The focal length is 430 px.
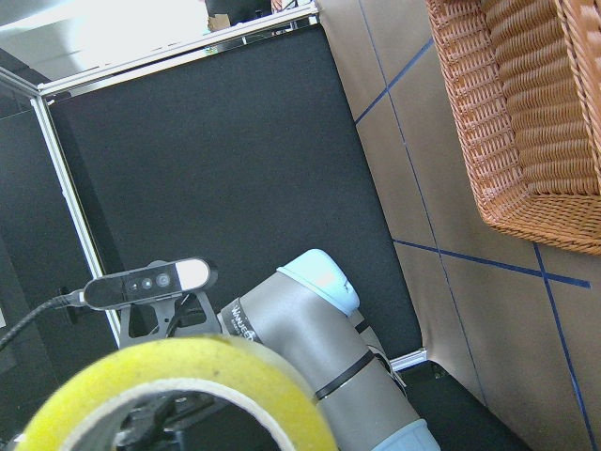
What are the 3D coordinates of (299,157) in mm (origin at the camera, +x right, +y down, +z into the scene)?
(-8, -217, 1408)

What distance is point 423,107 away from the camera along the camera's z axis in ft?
2.765

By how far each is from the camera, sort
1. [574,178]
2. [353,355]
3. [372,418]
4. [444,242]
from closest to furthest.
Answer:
1. [372,418]
2. [353,355]
3. [574,178]
4. [444,242]

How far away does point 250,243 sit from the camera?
1.412m

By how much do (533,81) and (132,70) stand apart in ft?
3.992

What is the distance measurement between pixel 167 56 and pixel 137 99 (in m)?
0.163

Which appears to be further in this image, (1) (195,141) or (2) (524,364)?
(1) (195,141)

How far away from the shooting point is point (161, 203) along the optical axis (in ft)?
4.572

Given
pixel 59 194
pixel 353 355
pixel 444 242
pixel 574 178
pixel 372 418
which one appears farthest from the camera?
pixel 59 194

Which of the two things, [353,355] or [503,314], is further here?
[503,314]

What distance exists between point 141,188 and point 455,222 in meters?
0.976

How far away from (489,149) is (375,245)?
0.857m

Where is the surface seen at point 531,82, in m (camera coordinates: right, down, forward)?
(0.271, -0.168, 0.513)

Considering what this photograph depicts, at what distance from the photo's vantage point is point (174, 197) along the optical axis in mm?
1395

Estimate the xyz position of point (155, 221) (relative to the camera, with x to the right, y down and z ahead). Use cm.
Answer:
(-47.0, -0.9, 139.5)

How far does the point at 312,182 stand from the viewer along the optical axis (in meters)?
1.413

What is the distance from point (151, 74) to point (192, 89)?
5.29 inches

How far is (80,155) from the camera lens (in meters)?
1.373

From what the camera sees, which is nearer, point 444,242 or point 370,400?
point 370,400

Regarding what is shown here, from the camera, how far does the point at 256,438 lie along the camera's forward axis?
170mm

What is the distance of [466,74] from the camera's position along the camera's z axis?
1.886ft

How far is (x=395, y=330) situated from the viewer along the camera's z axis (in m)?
1.439

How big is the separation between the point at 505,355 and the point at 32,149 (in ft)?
4.612
